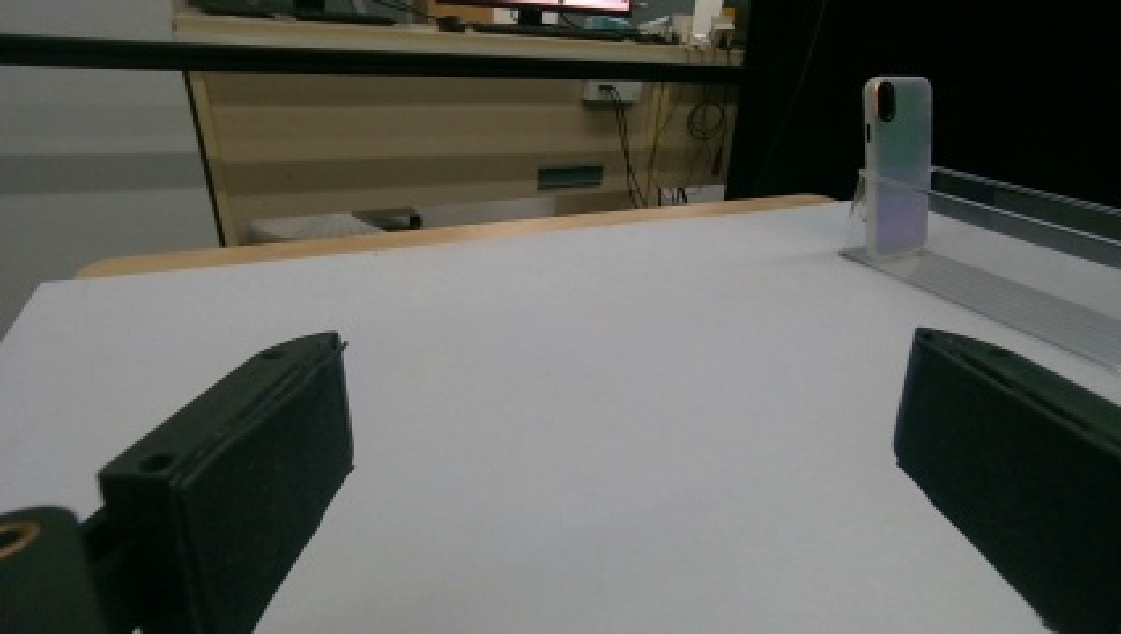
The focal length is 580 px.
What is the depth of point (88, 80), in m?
1.086
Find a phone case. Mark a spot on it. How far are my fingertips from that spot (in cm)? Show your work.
Where the fingertips would meet: at (610, 355), depth ≈ 11.4 cm
Phone case: at (897, 165), depth ≈ 47.3 cm
Ahead = object depth − fingertip depth = 47.3 − 11.4 = 35.9 cm
Right of the fingertips ≈ 26.9 cm
Down from the fingertips ≈ -13.4 cm
Distance = √(ahead² + right² + down²) = √(35.9² + 26.9² + (-13.4)²) = 46.8 cm
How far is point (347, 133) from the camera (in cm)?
136.4
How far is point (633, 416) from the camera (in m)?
0.273
